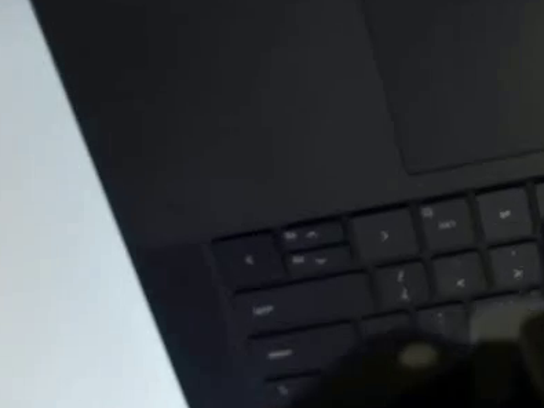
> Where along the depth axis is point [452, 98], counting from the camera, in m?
Its depth is about 0.298m.
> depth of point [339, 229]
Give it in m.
I'd estimate 0.323m.
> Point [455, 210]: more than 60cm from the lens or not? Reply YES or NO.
NO
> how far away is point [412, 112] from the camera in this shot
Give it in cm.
Estimated at 30.2cm.
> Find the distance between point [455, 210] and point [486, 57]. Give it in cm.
Estimated: 5.1cm.
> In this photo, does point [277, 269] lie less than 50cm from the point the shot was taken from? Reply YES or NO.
YES
